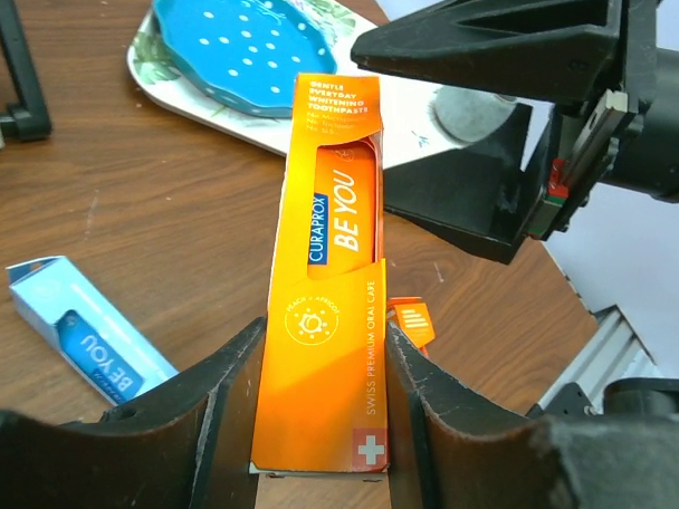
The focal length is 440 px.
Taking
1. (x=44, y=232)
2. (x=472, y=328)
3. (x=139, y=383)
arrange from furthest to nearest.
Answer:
(x=472, y=328)
(x=44, y=232)
(x=139, y=383)

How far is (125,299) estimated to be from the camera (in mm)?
310

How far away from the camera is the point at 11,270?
10.01 inches

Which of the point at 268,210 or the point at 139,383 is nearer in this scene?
the point at 139,383

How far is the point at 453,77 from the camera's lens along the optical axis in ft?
0.470

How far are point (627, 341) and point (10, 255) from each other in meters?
0.706

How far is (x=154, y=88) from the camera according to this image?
1.313 ft

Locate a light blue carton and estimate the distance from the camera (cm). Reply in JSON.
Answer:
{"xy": [92, 342], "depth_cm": 26.2}

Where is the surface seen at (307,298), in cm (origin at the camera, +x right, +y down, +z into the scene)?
(-1.0, 1.4, 13.5)

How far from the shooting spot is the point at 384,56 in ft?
0.476

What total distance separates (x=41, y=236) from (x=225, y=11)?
1.043 ft

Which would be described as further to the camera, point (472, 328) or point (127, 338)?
point (472, 328)

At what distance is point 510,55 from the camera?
0.430 ft

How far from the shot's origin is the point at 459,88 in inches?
22.12

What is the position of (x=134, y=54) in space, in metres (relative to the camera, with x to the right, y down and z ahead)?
(-0.183, -0.179, 0.393)

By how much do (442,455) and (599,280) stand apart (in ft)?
2.226

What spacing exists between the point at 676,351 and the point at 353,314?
0.658 meters

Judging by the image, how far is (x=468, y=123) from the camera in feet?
1.896
